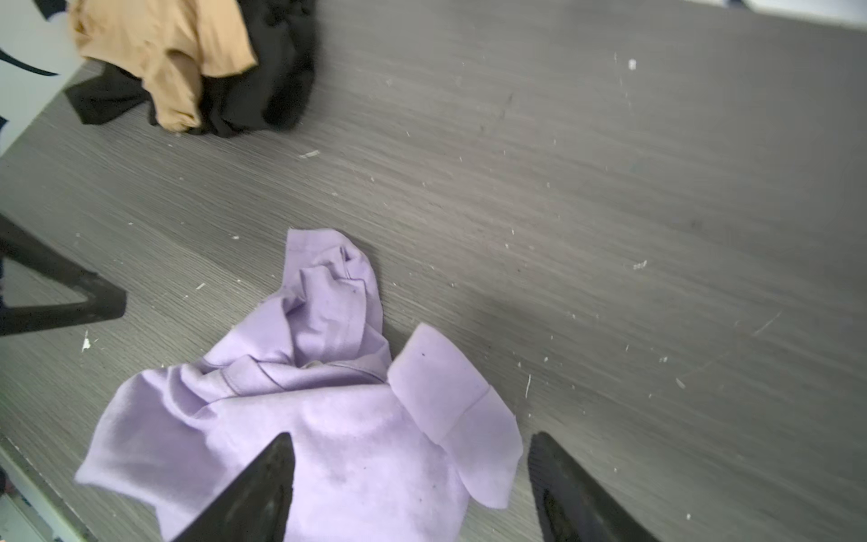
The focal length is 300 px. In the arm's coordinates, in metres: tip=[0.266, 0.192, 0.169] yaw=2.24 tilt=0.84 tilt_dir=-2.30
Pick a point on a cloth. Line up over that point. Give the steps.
Cloth: at (404, 432)
Spot straight below the gripper: (435, 425)
Offset right in the image ≈ -0.017 m
Offset up in the image ≈ -0.003 m
Image right, in the arm's axes = (cos(yaw), sin(yaw)) = (cos(2.24), sin(2.24)) = (-0.620, 0.784)
Image up, in the arm's axes = (-sin(yaw), cos(yaw)) = (-0.784, -0.620)
Move = offset right × image right + offset up × image up = -0.017 × (-0.620, 0.784) + (-0.003) × (-0.784, -0.620) = (0.013, -0.011) m
Target = tip + move = (0.266, 0.192) + (0.013, -0.011) = (0.279, 0.181) m
Distance to move = √(0.013² + (-0.011)²) = 0.017 m
Lined up to begin with (within 0.02 m)? 0.017 < 0.02, so yes
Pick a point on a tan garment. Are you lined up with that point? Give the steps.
Tan garment: at (173, 42)
Spot straight below the gripper: (435, 425)
Offset right in the image ≈ -0.232 m
Offset up in the image ≈ 0.302 m
Image right, in the arm's axes = (cos(yaw), sin(yaw)) = (cos(2.24), sin(2.24)) = (-0.620, 0.784)
Image up, in the arm's axes = (-sin(yaw), cos(yaw)) = (-0.784, -0.620)
Move = offset right × image right + offset up × image up = -0.232 × (-0.620, 0.784) + 0.302 × (-0.784, -0.620) = (-0.093, -0.369) m
Target = tip + move = (0.266, 0.192) + (-0.093, -0.369) = (0.173, -0.177) m
Distance to move = √((-0.093)² + (-0.369)²) = 0.381 m
Lined up (within 0.02 m)? 0.381 ≥ 0.02, so no
